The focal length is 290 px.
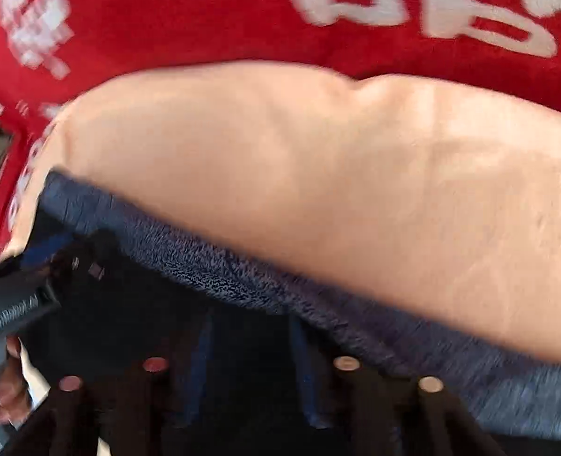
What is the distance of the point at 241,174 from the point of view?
6.77 inches

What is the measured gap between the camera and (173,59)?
177 millimetres

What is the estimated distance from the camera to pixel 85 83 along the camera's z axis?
0.769ft

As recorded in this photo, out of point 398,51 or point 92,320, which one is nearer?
point 398,51

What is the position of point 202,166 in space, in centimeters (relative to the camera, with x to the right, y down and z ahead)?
(-5.2, -4.2, 18.4)

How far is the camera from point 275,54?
15.2 cm

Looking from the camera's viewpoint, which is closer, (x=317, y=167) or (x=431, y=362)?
(x=431, y=362)

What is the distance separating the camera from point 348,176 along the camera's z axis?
146 mm

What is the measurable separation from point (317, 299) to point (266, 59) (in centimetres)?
14.4

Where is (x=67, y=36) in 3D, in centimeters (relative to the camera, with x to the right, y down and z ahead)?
(-17.3, -16.5, 14.9)

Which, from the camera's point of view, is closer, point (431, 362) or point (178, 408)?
point (178, 408)

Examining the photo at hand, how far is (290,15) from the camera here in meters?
0.12

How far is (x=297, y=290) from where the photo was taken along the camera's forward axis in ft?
0.40

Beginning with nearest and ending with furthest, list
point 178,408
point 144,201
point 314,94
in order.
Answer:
1. point 178,408
2. point 314,94
3. point 144,201

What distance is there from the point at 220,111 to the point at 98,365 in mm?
203

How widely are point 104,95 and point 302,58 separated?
0.24 metres

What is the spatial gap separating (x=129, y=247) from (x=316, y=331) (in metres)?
0.13

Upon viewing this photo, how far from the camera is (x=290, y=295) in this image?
0.401ft

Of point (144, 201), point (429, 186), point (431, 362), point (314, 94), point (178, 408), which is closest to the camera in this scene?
point (178, 408)

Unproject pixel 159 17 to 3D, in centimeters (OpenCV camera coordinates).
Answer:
(-7.1, -13.4, 13.2)

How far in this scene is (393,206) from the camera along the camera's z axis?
131 millimetres

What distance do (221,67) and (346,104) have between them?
0.10 meters

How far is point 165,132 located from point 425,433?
23.5 cm
